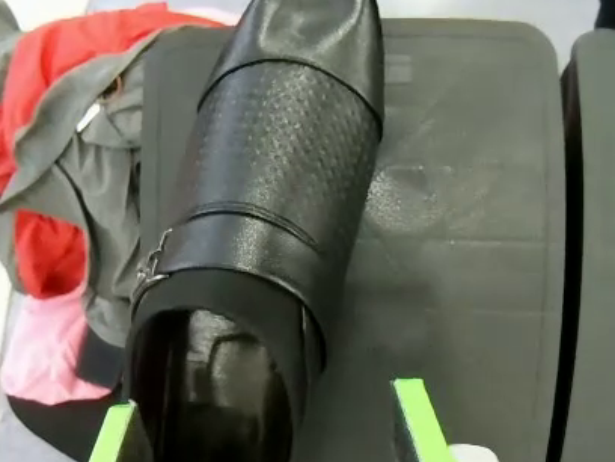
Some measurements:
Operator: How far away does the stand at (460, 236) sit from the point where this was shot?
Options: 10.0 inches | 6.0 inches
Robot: 10.0 inches
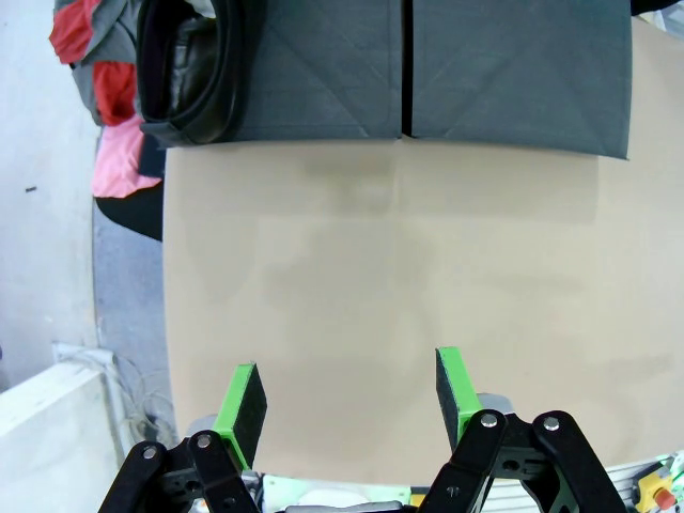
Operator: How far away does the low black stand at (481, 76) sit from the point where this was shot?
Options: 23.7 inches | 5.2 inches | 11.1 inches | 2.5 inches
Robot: 11.1 inches
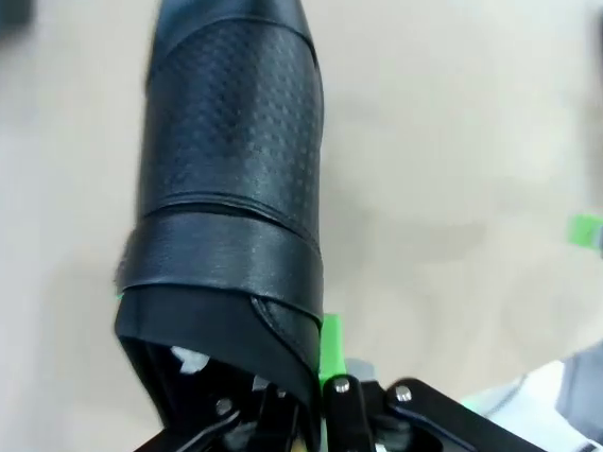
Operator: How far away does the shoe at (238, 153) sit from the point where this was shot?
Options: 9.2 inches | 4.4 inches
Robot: 4.4 inches
